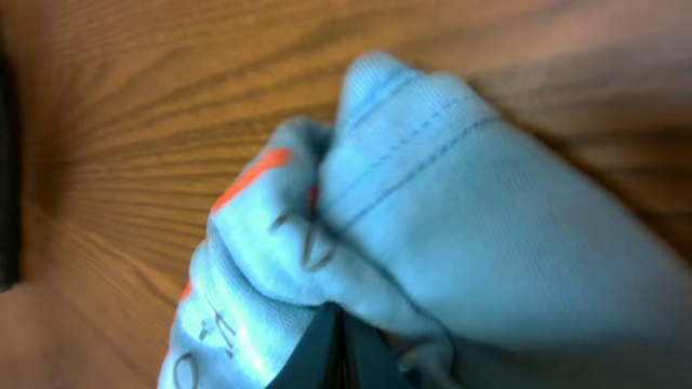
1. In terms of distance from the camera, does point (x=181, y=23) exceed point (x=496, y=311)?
yes
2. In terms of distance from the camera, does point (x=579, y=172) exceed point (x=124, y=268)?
no
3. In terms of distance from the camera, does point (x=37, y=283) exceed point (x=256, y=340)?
yes
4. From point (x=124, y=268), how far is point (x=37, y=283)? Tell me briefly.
Roughly 8.6 inches.
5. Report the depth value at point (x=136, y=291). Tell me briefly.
Roughly 8.5 inches.
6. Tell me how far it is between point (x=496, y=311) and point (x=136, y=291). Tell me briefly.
Estimated: 8.5 inches.
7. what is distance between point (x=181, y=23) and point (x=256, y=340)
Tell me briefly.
approx 5.8 inches
